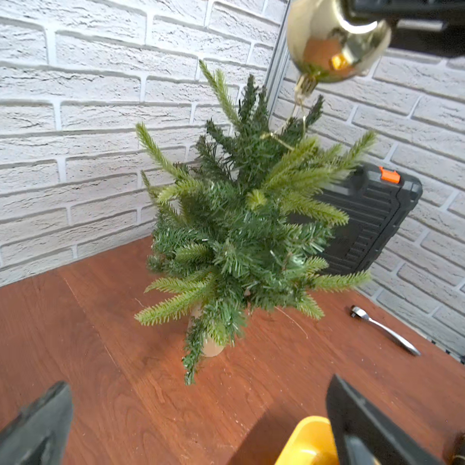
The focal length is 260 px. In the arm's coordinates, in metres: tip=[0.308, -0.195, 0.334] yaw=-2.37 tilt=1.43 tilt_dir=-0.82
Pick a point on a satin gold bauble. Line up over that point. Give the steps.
Satin gold bauble: pixel (334, 45)
Where the gripper would land: below the image
Offset right in the image ~ 0.062 m
Offset up in the image ~ 0.138 m
Image right, in the arm's axes = (cos(yaw), sin(yaw)) = (cos(-2.37), sin(-2.37)) = (-0.717, -0.697)
Image up, in the arm's axes = (-sin(yaw), cos(yaw)) = (0.697, -0.717)
Move = offset right * image right + offset up * image up = 0.062 * (-0.717, -0.697) + 0.138 * (0.697, -0.717) = (0.052, -0.142) m
Goal = tip + move = (0.308, -0.195) + (0.052, -0.142) = (0.360, -0.337) m
Distance to move = sqrt(0.052**2 + (-0.142)**2) = 0.151 m
Lined up to begin with (within 0.02 m)? 0.151 >= 0.02, so no
